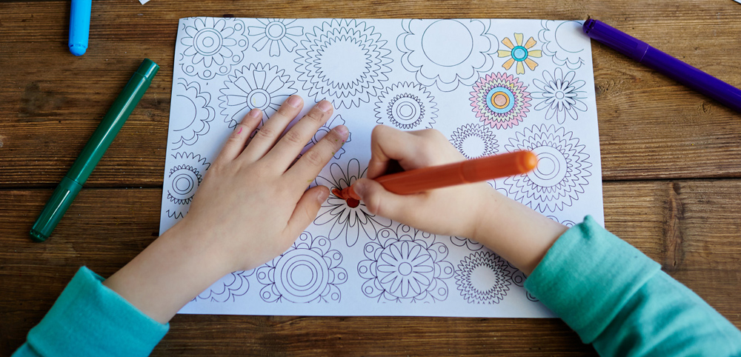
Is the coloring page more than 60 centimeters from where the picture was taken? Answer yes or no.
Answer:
no
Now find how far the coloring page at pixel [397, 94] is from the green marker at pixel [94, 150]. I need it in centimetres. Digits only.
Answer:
21.9
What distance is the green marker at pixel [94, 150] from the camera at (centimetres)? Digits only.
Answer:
36.1
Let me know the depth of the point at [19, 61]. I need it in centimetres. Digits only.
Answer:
38.4
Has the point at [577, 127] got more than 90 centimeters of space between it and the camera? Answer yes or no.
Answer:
no
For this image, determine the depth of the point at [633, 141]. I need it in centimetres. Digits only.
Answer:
37.3
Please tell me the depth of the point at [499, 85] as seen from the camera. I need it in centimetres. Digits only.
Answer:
37.9
